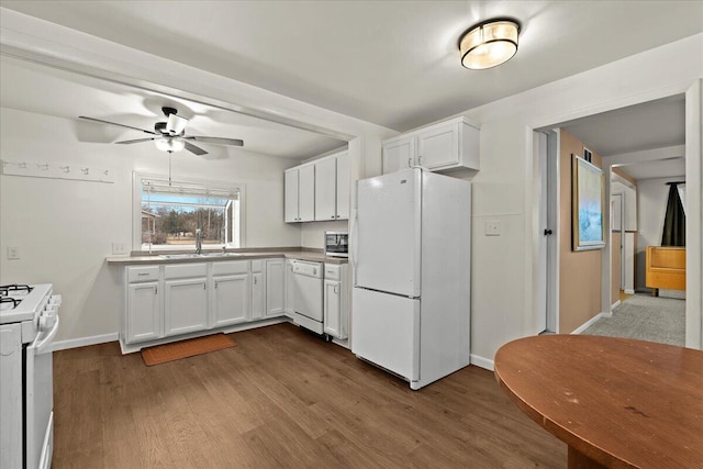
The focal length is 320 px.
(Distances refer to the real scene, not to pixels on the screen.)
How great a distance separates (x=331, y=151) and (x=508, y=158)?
246 cm

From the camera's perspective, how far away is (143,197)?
379 centimetres

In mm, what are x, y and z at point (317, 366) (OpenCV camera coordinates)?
(-304, 1197, 2912)

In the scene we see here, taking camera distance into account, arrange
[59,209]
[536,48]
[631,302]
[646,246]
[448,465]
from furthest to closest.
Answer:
[646,246] > [631,302] > [59,209] > [536,48] > [448,465]

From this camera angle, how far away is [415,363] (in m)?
2.45

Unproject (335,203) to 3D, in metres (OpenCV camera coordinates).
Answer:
(-0.19, -0.37, 3.90)

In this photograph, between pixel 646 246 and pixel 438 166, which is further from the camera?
pixel 646 246

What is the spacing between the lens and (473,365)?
2.93 meters

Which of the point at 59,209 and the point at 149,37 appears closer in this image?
the point at 149,37

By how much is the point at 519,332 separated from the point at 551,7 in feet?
7.37

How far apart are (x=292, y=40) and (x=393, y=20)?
617mm

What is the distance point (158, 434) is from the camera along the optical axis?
76.2 inches

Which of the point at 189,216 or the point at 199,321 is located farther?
the point at 189,216

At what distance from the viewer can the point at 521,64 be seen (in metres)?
2.19

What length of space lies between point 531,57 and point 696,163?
1.13 metres

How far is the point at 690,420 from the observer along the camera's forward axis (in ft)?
2.38

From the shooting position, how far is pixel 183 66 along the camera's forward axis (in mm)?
2213

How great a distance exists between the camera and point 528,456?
1.73 m

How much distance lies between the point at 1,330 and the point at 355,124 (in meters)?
2.85

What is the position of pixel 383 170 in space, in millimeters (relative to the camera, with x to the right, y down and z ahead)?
(346, -680, 3422)

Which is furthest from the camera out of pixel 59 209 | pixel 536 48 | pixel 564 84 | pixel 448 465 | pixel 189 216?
pixel 189 216

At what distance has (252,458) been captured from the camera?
1.73m

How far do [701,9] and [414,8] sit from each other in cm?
149
